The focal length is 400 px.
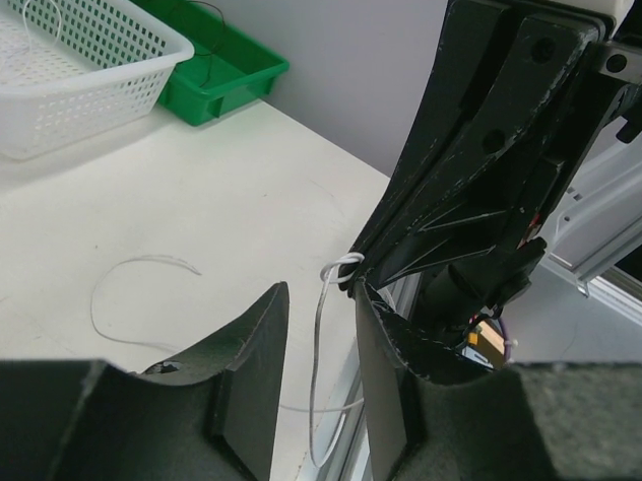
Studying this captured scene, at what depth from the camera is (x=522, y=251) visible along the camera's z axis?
0.377m

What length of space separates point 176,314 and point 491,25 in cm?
31.7

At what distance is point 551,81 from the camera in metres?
0.137

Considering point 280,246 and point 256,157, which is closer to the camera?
point 280,246

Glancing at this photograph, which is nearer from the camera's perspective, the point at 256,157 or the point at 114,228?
the point at 114,228

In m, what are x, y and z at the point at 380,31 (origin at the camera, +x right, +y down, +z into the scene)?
(0.095, -0.335, 0.640)

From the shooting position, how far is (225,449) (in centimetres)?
6.4

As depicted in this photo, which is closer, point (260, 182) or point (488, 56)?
point (488, 56)

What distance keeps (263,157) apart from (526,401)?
567mm

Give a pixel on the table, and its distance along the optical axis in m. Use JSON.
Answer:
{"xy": [251, 180], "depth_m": 0.528}

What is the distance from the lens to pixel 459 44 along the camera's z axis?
15.4 cm

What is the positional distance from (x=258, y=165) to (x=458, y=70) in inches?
16.74

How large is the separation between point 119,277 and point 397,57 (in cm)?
53.8

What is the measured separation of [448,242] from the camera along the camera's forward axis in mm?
185

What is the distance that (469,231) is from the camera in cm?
18.9

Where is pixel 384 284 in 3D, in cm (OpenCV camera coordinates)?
(2.8, 1.9, 17.4)

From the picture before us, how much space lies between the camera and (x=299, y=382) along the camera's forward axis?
357 millimetres

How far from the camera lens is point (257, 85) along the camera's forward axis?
2.087ft
